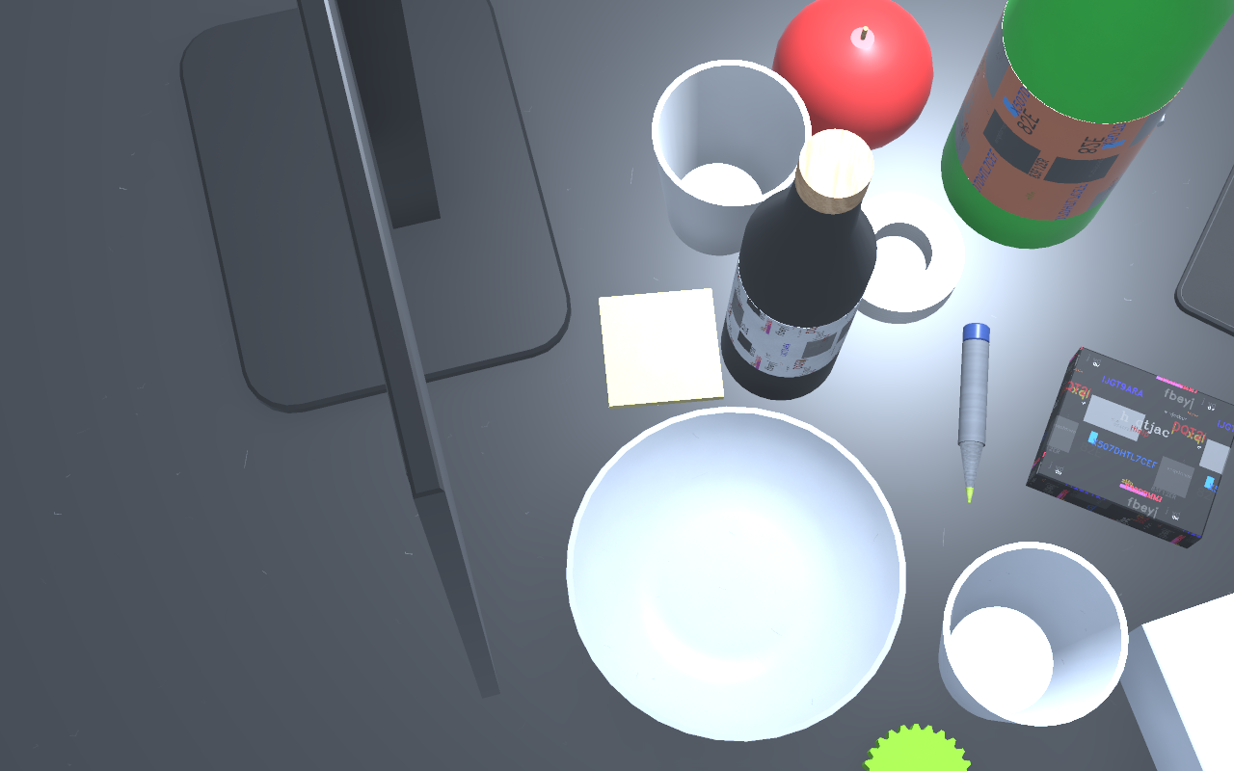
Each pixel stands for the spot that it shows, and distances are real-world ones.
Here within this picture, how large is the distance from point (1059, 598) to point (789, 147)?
25.5cm

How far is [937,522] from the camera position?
37.97 inches

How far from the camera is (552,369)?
3.228ft

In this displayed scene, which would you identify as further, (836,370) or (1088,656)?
(836,370)

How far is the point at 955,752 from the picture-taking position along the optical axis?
3.020ft

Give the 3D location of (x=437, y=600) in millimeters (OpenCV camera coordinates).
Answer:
(-88, 106, 948)

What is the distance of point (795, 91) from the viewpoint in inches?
36.52

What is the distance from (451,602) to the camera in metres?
0.61

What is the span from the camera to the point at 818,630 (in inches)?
37.06

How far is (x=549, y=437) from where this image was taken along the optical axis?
0.97 meters

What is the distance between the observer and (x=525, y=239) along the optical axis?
0.99 meters

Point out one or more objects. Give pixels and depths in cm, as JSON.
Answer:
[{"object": "marker", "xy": [973, 400], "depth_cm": 96.9}]

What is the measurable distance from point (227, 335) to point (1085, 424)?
0.43m

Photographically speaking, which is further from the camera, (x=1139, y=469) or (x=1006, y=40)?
(x=1139, y=469)

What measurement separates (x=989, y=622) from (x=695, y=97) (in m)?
0.29

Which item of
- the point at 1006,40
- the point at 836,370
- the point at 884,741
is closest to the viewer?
the point at 1006,40

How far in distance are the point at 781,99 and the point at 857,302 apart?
0.411 feet

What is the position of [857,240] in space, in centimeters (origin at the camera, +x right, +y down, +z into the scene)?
(10.3, -6.2, 82.6)
